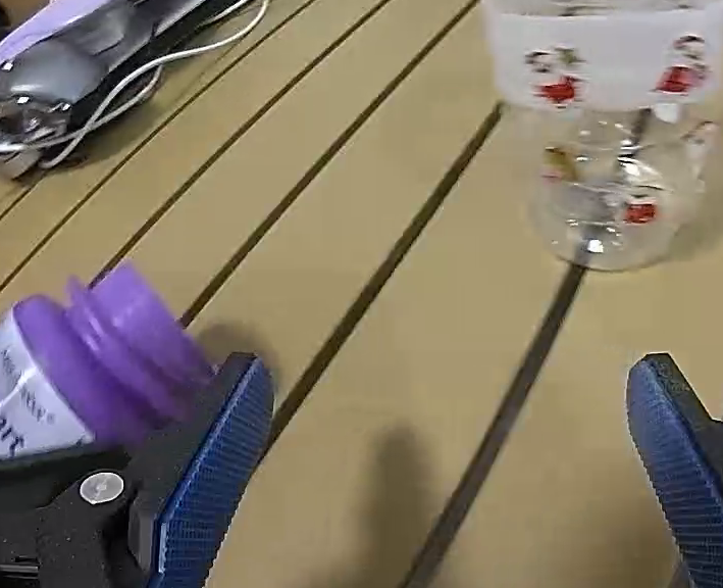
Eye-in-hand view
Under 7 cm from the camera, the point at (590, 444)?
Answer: no
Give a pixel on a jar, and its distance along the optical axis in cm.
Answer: (609, 104), 13 cm
